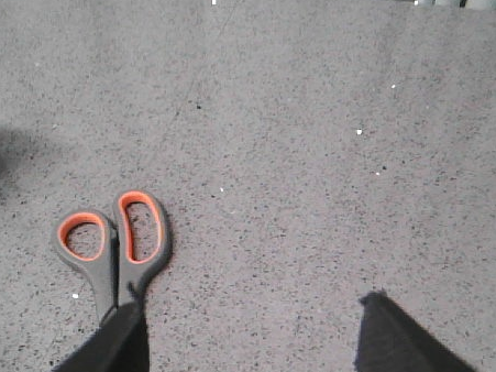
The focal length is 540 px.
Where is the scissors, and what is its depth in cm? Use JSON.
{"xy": [118, 277], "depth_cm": 35.3}
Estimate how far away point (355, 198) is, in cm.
39.9
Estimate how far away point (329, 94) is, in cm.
48.1
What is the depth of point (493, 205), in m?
0.391
